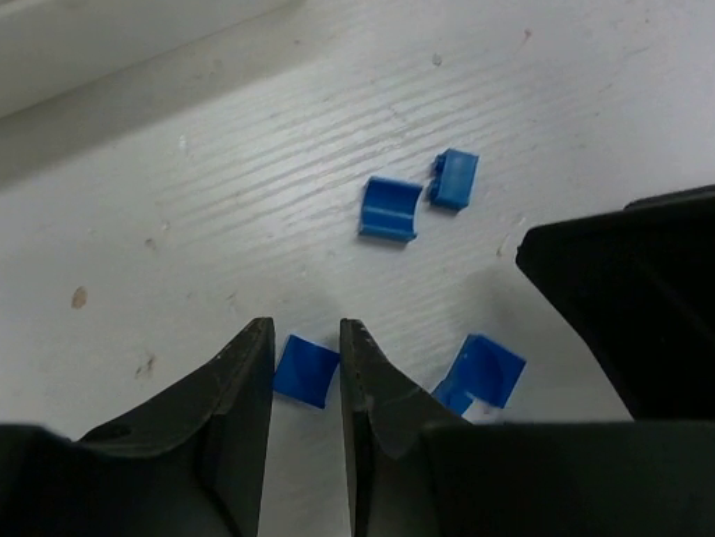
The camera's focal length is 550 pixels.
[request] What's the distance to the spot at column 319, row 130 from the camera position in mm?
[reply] I'd estimate 165 millimetres.
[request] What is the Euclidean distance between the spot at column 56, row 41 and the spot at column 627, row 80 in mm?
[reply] Somewhere around 173 millimetres.
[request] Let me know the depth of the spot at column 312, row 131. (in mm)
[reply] 165 millimetres, roughly.
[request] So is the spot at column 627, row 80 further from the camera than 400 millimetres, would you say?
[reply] no
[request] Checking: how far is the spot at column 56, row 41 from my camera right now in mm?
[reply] Somewhere near 126 millimetres.
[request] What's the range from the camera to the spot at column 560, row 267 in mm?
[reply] Around 133 millimetres.
